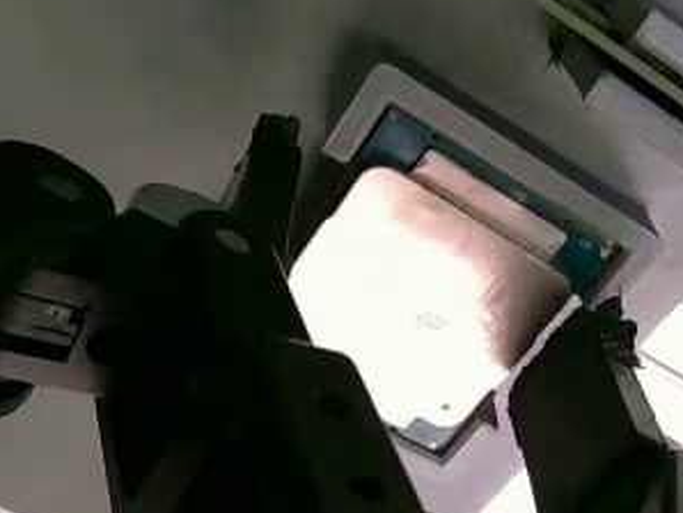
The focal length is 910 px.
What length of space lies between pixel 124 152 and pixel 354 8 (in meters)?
0.047

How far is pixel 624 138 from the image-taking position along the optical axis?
15.6 cm

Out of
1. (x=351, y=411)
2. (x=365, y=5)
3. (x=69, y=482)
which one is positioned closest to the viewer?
(x=351, y=411)

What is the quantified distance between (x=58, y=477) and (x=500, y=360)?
10.3 cm

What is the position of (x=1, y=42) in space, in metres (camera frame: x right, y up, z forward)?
(-0.057, 0.035, 0.155)

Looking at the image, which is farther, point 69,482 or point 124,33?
point 69,482

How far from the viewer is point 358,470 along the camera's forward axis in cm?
7.9

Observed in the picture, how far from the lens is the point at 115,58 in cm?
15.5

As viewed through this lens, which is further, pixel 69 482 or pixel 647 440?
pixel 69 482

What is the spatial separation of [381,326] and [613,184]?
0.048 meters

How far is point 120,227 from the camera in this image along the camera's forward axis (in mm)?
109

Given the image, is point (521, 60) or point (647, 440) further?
point (521, 60)

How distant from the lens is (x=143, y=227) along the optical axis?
0.368 feet

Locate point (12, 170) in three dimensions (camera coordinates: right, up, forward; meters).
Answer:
(-0.037, 0.010, 0.105)

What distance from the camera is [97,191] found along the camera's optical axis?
0.109 meters

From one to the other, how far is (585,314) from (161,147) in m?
0.078

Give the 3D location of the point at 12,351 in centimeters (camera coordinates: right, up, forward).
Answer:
(-3.6, -1.0, 9.9)

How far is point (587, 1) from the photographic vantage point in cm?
14.7

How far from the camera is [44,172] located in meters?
0.107

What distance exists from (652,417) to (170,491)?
0.070m

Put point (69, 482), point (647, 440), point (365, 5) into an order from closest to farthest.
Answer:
point (647, 440) → point (365, 5) → point (69, 482)

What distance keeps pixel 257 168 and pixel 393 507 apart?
65 millimetres

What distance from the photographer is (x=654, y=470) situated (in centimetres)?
11.6
